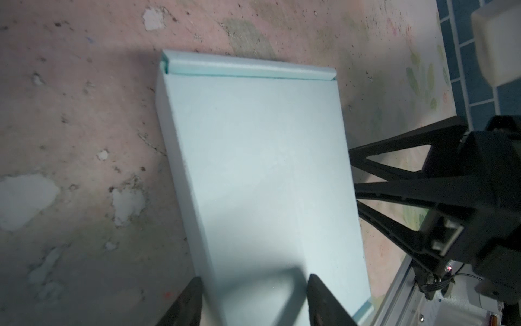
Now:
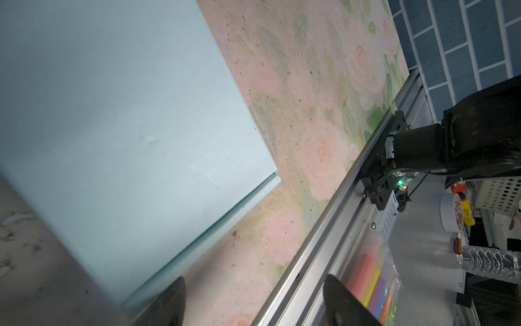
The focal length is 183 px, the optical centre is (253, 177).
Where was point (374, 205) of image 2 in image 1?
[423, 294]
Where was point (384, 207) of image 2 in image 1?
[432, 297]
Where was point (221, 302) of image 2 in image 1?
out of view
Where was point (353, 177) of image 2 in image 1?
[406, 267]
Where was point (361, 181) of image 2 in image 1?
[412, 269]
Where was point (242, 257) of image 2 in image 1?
out of view
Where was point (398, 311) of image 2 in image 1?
out of view
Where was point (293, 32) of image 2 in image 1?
[370, 128]
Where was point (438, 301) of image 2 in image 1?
out of view
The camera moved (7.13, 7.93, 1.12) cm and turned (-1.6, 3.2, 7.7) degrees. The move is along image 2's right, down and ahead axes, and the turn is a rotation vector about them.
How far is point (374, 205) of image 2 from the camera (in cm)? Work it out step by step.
In image 1: (423, 294)
Lens distortion: small, but non-square pixels can throw off triangulation
Estimated depth ≈ 27.7 cm
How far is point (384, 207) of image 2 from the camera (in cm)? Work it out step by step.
In image 1: (432, 297)
Lens distortion: small, but non-square pixels can throw off triangulation
Estimated depth ≈ 28.5 cm
